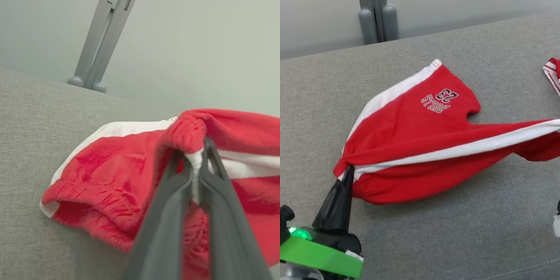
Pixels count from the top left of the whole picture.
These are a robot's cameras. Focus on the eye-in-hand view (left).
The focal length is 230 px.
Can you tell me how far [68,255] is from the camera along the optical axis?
0.20 meters

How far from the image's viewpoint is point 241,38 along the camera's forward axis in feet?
2.38

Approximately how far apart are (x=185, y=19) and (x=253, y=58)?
0.32 m

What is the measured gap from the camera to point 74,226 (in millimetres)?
220

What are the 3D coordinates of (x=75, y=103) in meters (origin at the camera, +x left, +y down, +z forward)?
(0.095, -0.055, 0.369)

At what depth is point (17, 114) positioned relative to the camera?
298mm

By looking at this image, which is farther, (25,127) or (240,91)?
(240,91)

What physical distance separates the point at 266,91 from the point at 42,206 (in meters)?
0.97

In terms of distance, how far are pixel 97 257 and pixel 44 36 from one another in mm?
576

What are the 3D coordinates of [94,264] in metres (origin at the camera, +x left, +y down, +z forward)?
(0.036, 0.103, 0.204)

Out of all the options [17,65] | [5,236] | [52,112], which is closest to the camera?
[5,236]

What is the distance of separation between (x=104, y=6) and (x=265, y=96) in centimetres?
74.0

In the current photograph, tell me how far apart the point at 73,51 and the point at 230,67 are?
20.56 inches

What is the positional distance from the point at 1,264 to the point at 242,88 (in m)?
0.91

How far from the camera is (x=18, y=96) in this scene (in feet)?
1.08

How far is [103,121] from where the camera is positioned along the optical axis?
0.36 metres

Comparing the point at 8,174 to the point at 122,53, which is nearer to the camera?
the point at 8,174

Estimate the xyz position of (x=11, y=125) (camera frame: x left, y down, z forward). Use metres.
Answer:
(0.138, -0.017, 0.282)

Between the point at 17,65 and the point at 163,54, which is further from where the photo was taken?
the point at 163,54

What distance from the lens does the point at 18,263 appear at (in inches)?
7.34

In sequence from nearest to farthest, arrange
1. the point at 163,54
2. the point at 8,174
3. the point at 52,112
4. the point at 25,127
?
the point at 8,174
the point at 25,127
the point at 52,112
the point at 163,54

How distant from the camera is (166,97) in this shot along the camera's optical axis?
822 millimetres

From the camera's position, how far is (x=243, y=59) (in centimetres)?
78.2
